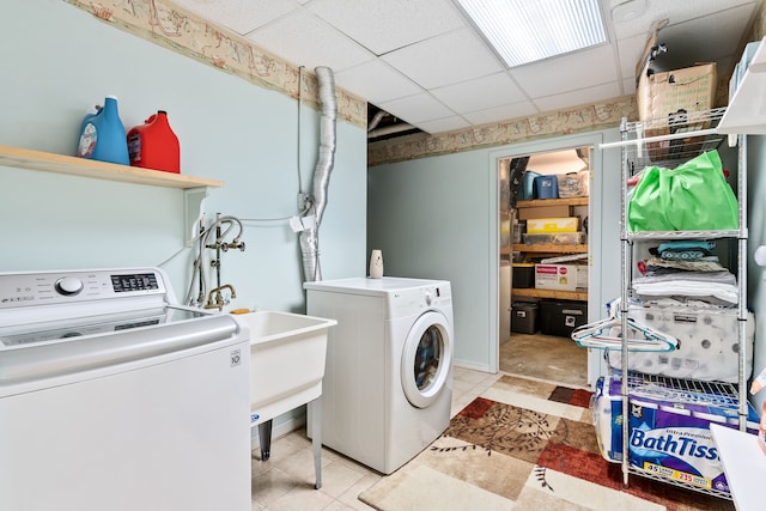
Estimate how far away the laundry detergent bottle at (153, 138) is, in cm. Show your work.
Endpoints: (159, 110), (159, 171)
Physical span ≈ 25.3 cm
Span in pixels = 171 - 110 = 61 px
Focal length ≈ 380 px
Distance from the camera = focal length · physical span / span in pixels = 380 · 25.3 / 61 = 157.6 cm
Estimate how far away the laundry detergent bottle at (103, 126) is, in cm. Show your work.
Endpoints: (108, 96), (108, 162)
Physical span ≈ 25.7 cm
Span in pixels = 162 - 96 = 66 px
Distance from the camera = focal length · physical span / span in pixels = 380 · 25.7 / 66 = 148.0 cm
